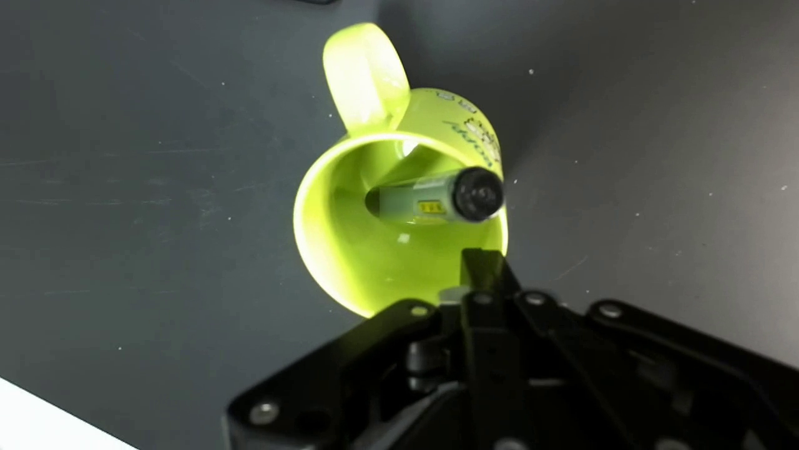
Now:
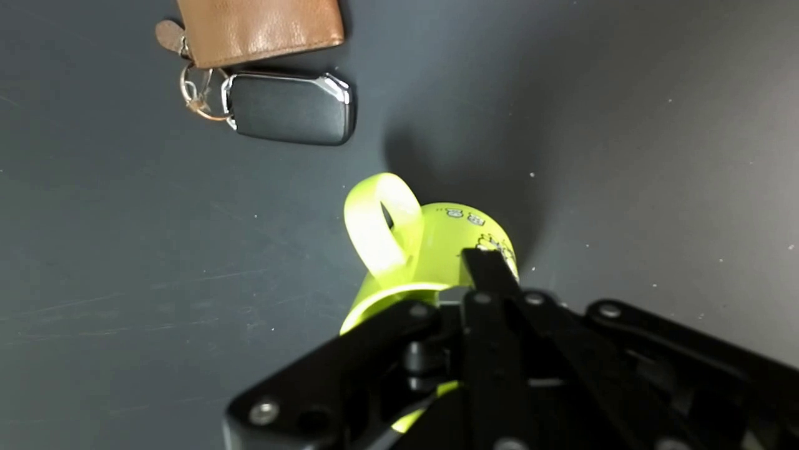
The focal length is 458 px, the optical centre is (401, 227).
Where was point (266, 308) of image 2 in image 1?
[224, 194]
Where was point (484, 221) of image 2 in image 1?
[475, 111]
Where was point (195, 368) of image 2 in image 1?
[141, 253]
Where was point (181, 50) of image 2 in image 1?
out of view
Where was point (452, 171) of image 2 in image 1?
[448, 57]
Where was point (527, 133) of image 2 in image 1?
[536, 21]
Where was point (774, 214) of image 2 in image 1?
[778, 150]
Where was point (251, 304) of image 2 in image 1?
[209, 187]
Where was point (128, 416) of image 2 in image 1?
[64, 299]
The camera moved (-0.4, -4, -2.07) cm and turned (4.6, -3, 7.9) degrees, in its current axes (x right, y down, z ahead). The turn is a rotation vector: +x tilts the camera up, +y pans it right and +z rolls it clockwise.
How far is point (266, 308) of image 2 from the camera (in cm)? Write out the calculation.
Same point in image 1: (224, 194)
Lens distortion: small
Without the rotation = (224, 194) rotated by (-4.6, 3, -7.9) degrees = (251, 254)
Shift in y = 254 − 308 = -54 px
Pixels from centre = 254 − 227 = 27 px
Depth = (focal length × move down − pixels from centre × move ahead) / shift = (458 × (-4) − 27 × (-2.07)) / (-54) = (-1832 − (-55.89)) / (-54) = -1776.11 / (-54) = 32.9 cm
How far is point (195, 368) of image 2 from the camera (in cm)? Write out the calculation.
Same point in image 1: (141, 253)
Lens distortion: small
Without the rotation = (141, 253) rotated by (-4.6, 3, -7.9) degrees = (178, 322)
Shift in y = 322 − 368 = -46 px
Pixels from centre = 322 − 227 = 95 px
Depth = (focal length × move down − pixels from centre × move ahead) / shift = (458 × (-4) − 95 × (-2.07)) / (-46) = (-1832 − (-196.65)) / (-46) = -1635.35 / (-46) = 35.6 cm
